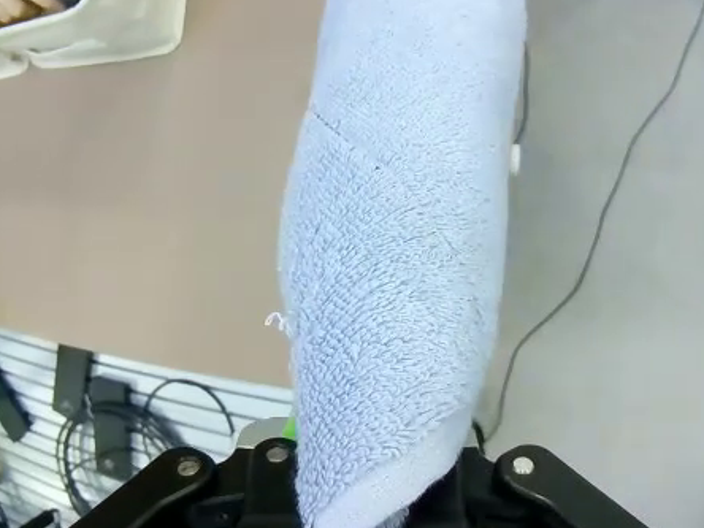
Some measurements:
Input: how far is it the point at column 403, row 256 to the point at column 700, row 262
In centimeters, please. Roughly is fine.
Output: about 142 cm
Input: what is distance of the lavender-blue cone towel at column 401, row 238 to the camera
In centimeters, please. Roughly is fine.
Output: about 11 cm
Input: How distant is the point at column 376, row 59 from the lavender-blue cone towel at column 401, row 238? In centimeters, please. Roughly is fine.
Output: about 5 cm
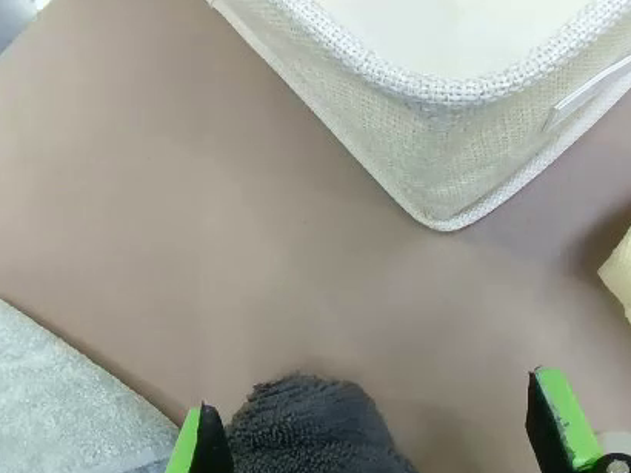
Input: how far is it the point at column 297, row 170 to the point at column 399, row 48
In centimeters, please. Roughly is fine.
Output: about 8 cm
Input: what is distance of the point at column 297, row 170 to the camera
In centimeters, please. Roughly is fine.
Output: about 26 cm
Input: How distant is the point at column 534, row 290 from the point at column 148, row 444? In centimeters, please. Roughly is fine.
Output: about 18 cm
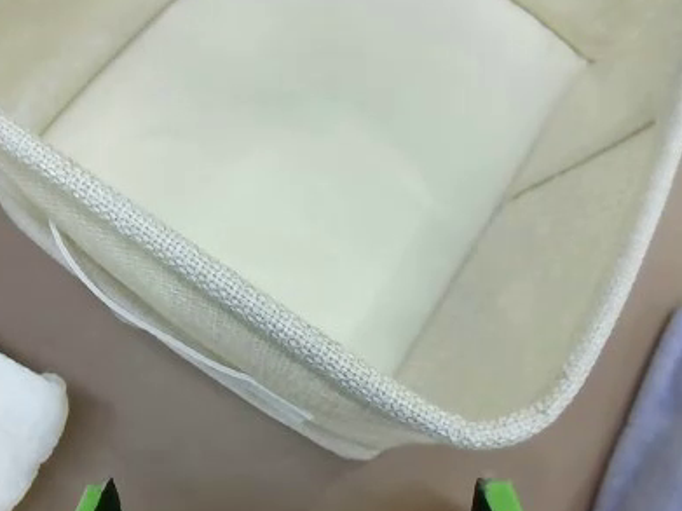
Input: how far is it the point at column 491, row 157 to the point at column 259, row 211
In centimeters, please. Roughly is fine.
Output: about 12 cm
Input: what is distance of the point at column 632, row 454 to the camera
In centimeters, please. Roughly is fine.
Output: about 27 cm
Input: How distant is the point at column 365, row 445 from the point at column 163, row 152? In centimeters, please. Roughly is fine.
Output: about 16 cm
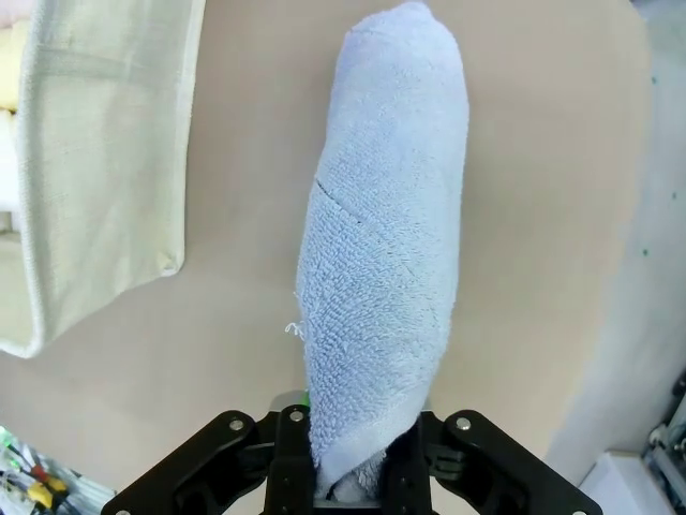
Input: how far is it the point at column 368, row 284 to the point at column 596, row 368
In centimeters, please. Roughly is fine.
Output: about 153 cm
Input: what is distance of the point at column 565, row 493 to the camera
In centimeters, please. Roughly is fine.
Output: about 7 cm
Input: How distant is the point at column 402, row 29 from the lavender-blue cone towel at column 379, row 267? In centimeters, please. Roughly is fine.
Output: about 12 cm
